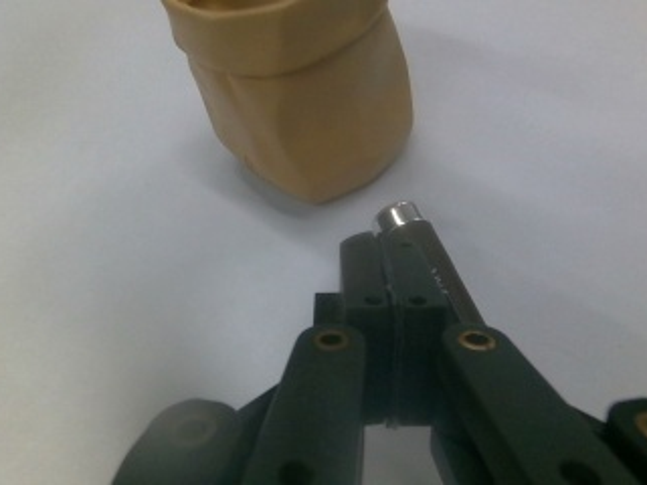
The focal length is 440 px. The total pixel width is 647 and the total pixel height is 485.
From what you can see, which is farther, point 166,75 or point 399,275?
point 166,75

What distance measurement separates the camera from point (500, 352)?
66 mm

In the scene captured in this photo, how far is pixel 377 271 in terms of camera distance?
8.5 cm

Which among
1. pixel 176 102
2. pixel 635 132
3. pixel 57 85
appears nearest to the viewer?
pixel 635 132

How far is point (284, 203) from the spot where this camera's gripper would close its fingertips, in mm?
76

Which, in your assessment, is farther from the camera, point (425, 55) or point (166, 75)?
point (166, 75)

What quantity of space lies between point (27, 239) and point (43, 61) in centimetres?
15.1

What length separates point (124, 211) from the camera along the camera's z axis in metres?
0.195

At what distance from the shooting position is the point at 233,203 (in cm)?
18.5

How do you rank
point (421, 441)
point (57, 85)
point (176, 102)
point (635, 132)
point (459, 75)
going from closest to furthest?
point (421, 441) < point (635, 132) < point (459, 75) < point (176, 102) < point (57, 85)

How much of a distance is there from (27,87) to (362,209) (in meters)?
0.234

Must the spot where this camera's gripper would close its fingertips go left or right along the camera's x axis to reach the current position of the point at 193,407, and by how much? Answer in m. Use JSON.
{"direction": "left", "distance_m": 0.030}

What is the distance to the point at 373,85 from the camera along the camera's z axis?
5.66 inches

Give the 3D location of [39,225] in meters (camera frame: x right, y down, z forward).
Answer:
(-0.129, -0.008, 0.202)

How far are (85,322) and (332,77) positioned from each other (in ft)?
0.417

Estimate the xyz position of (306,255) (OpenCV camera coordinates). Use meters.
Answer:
(-0.006, 0.005, 0.163)

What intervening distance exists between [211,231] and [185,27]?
7.7 cm

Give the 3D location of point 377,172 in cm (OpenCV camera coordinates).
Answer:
(2.1, -2.7, 17.0)

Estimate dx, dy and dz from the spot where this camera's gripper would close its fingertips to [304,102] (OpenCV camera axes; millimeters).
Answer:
(-18, -50, 24)

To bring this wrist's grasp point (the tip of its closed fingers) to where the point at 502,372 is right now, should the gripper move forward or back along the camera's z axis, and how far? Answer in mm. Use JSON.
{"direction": "back", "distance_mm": 50}

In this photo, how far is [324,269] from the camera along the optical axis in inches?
6.25

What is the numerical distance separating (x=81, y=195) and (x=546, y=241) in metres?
0.199

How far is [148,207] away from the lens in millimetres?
194

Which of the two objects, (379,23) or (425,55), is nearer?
(379,23)

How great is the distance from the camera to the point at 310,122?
142mm

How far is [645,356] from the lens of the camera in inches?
4.77

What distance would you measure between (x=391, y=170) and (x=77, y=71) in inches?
8.35
